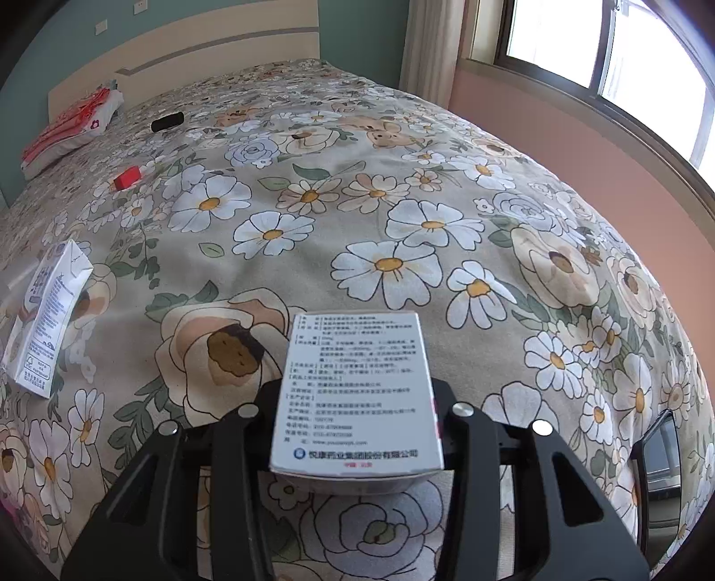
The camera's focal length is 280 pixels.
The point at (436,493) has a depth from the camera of 86 mm.
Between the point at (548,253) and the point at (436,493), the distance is 194 mm.
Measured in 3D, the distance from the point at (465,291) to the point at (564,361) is 79 mm.
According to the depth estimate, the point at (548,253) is 181 mm from the camera.
